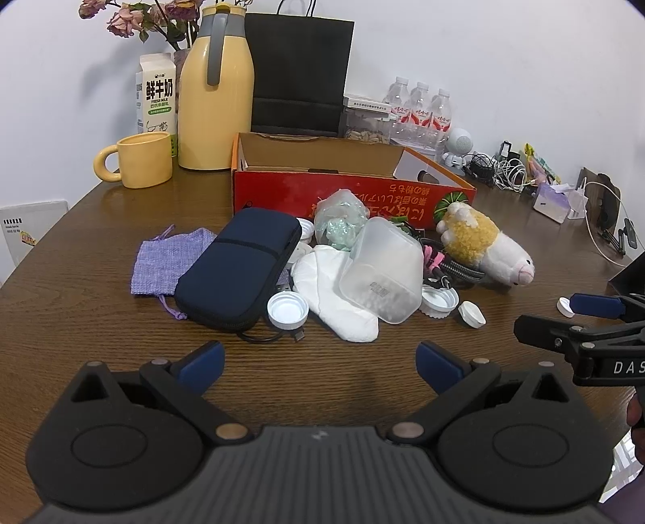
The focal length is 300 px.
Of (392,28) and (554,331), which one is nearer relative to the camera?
(554,331)

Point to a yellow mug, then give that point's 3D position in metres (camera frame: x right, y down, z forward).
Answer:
(141, 165), at (-0.279, -0.162, 0.390)

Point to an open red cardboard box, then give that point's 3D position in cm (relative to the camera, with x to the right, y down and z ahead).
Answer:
[282,191], at (-4.1, -8.4, 31.4)

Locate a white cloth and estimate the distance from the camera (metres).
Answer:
(339, 294), 0.242 metres

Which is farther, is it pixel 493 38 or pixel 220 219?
pixel 493 38

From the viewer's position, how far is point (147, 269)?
237mm

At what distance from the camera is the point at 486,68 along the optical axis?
632 mm

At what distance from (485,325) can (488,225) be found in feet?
0.344

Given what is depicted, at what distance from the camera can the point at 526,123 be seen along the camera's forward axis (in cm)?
73.4

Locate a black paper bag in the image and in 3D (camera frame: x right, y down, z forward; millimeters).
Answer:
[298,73], at (-45, -412, 535)

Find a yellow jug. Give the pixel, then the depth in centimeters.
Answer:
(216, 89), 40.8 centimeters

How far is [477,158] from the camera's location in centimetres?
74.6

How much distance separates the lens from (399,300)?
22.7cm

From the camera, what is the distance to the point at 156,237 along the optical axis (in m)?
0.285

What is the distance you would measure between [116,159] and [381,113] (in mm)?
692

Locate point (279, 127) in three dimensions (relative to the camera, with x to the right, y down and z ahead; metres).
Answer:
(-0.090, -0.308, 0.597)

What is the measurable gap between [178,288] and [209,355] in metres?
0.111

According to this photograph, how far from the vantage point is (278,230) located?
10.60 inches

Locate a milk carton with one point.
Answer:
(157,93)

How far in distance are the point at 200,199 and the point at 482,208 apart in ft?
1.701

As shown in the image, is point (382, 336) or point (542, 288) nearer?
point (382, 336)

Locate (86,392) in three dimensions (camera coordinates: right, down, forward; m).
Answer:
(-0.072, 0.038, 0.066)

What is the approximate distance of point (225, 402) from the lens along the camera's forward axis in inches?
6.55
